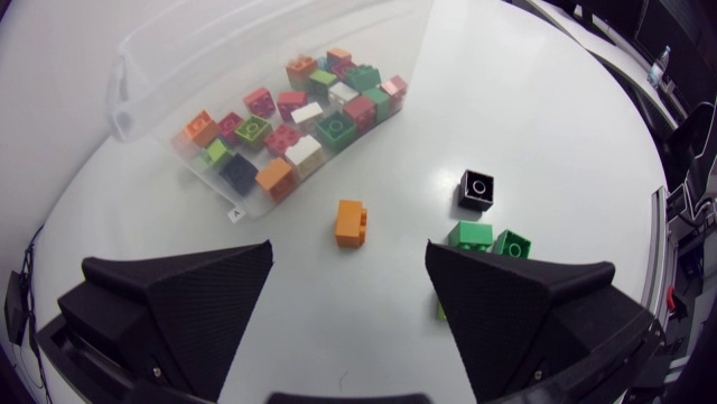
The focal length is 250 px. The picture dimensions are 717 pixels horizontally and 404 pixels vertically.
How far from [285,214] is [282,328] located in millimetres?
108

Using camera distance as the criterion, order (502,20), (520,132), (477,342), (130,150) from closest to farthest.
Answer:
(477,342)
(520,132)
(130,150)
(502,20)

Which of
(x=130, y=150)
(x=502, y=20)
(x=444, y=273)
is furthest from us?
(x=502, y=20)

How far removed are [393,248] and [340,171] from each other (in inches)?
3.80

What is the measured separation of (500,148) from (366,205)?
181 mm

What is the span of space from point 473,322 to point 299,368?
17.2 cm

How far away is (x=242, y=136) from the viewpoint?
15.3 cm

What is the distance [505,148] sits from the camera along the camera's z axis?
0.269 m

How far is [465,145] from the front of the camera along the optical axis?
27.3 cm

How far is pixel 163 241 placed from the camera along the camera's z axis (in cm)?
23.1

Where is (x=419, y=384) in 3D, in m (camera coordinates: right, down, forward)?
(0.059, 0.167, 0.156)

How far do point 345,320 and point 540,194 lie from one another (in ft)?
0.827

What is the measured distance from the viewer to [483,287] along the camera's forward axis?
0.063 metres

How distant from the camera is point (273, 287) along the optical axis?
20.6cm

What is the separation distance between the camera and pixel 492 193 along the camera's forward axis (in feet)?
0.712

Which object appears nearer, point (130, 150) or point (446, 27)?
point (130, 150)

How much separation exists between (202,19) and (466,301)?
1.008ft

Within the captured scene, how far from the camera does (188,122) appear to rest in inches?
4.42

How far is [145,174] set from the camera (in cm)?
28.2

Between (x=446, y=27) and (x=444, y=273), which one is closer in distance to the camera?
(x=444, y=273)

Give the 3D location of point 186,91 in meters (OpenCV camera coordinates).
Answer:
(-0.072, -0.041, 0.091)

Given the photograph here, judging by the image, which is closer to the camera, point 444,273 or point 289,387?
point 444,273

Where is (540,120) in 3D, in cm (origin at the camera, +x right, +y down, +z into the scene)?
(28.8, -9.3, 29.2)
